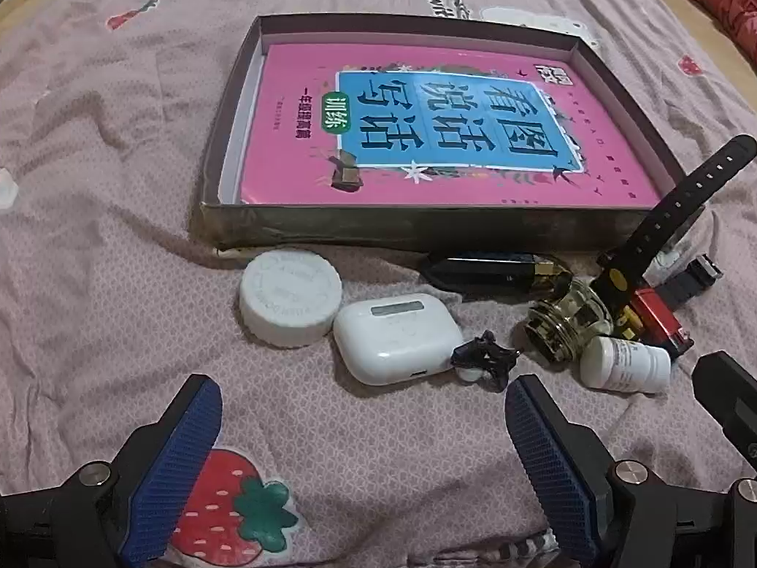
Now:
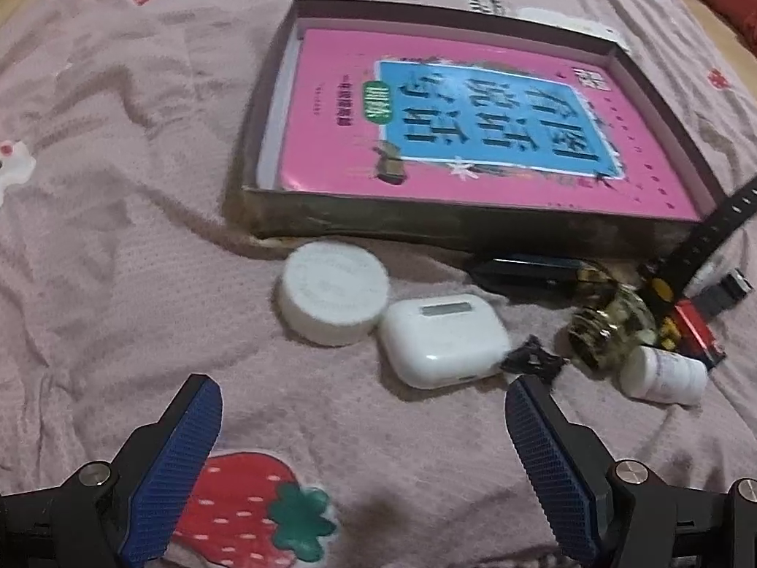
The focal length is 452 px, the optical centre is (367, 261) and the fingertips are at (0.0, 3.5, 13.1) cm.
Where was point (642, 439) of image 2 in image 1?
[600, 428]
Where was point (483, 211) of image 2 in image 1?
[437, 212]
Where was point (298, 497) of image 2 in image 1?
[260, 491]
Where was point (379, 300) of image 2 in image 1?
[332, 303]
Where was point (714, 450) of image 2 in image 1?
[681, 438]
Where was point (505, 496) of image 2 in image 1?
[456, 487]
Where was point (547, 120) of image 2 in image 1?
[505, 118]
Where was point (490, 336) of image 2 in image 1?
[442, 333]
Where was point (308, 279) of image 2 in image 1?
[264, 286]
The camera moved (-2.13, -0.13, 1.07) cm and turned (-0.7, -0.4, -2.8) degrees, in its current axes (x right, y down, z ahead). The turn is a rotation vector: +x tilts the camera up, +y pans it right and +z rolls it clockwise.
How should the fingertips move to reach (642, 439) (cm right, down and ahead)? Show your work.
In image 1: (600, 428)
Lens distortion: too large to triangulate
Estimated depth ≈ 17.5 cm
Right of the camera ≈ 13.2 cm
Down from the camera ≈ 8.5 cm
From the fingertips = (right, down, depth) − fingertips = (13.2, 8.5, 17.5) − (0.0, 3.5, 13.1) = (13.2, 5.0, 4.4) cm
Would the fingertips close on that exact spot? no
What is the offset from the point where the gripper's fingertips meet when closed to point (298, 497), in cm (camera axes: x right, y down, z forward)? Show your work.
In image 1: (260, 491)
Lens distortion: too large to triangulate
Estimated depth ≈ 16.0 cm
Right of the camera ≈ -2.7 cm
Down from the camera ≈ 9.4 cm
From the fingertips = (right, down, depth) − fingertips = (-2.7, 9.4, 16.0) − (0.0, 3.5, 13.1) = (-2.7, 5.9, 2.9) cm
Would the fingertips close on that exact spot? no
